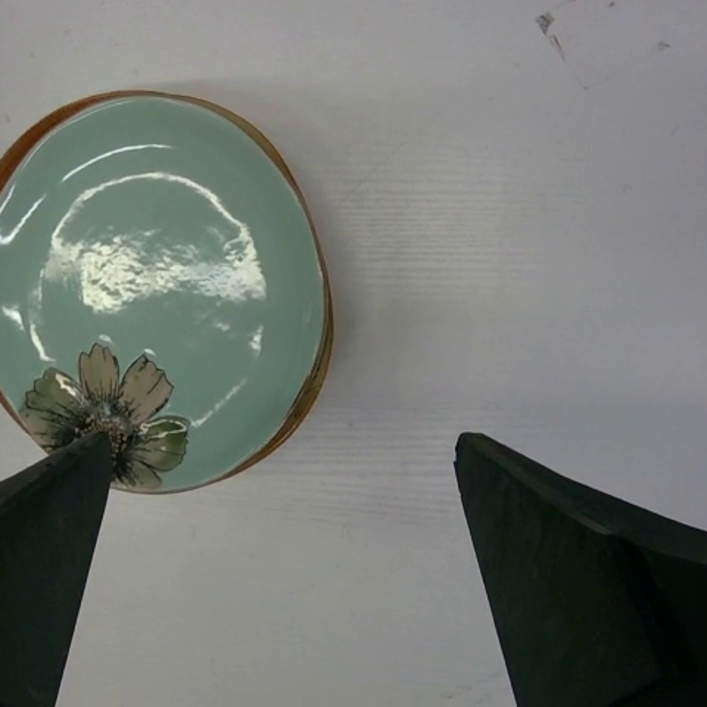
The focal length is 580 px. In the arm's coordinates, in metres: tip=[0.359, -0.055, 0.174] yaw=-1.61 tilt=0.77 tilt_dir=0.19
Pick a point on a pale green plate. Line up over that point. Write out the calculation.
Pale green plate: pixel (149, 282)
Where the gripper would land: (353, 368)
Error right in the image ≈ -0.092 m
Error up in the image ≈ 0.047 m
Image right, in the arm's axes = (cos(yaw), sin(yaw)) = (cos(-1.61), sin(-1.61)) = (-0.039, -0.999)
Image up, in the arm's axes = (-sin(yaw), cos(yaw)) = (0.999, -0.039)
Move = error right × image right + error up × image up = -0.092 × (-0.039, -0.999) + 0.047 × (0.999, -0.039) = (0.051, 0.090) m
Target = tip + move = (0.359, -0.055) + (0.051, 0.090) = (0.410, 0.035) m
Distance to move = √(0.051² + 0.090²) = 0.103 m
Already lined up (within 0.02 m)? 0.103 ≥ 0.02, so no
